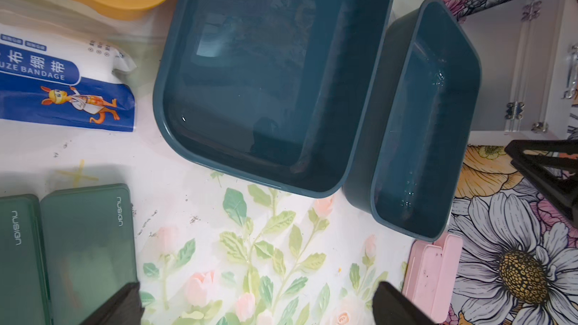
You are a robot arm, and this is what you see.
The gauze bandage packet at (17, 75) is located 9 inches from the end effector's fingertips.
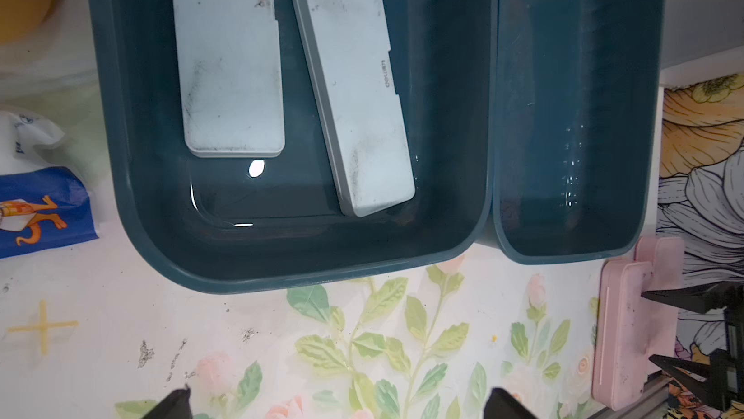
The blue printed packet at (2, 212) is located 8 inches from the end effector's fingertips.
